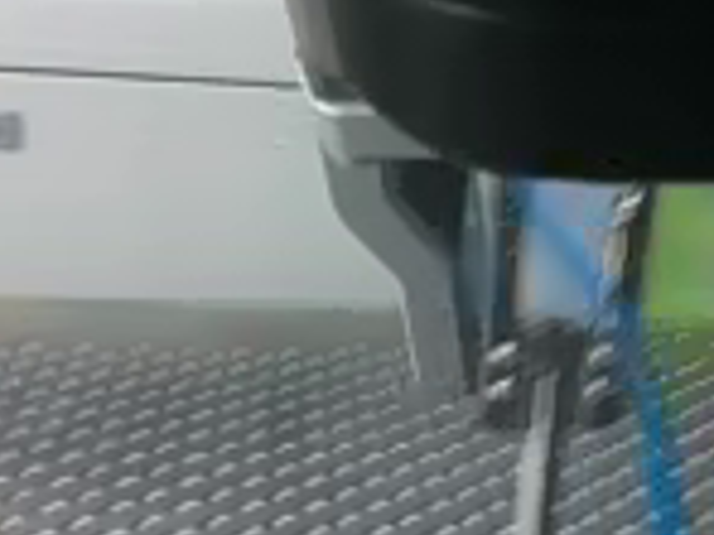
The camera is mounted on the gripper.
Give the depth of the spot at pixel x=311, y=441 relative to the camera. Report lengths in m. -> The spot at pixel x=311, y=441 appears at a camera distance of 0.539 meters.
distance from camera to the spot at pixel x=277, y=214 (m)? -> The spot at pixel x=277, y=214 appears at a camera distance of 1.144 meters.
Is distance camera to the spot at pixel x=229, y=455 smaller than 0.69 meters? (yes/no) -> Yes
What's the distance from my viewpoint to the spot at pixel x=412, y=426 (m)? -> The distance between the lens and the spot at pixel x=412, y=426 is 0.554 meters.
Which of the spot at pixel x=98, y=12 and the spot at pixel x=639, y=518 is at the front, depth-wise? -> Between the spot at pixel x=98, y=12 and the spot at pixel x=639, y=518, the one that comes first in depth is the spot at pixel x=639, y=518.
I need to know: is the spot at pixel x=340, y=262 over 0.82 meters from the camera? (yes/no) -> Yes
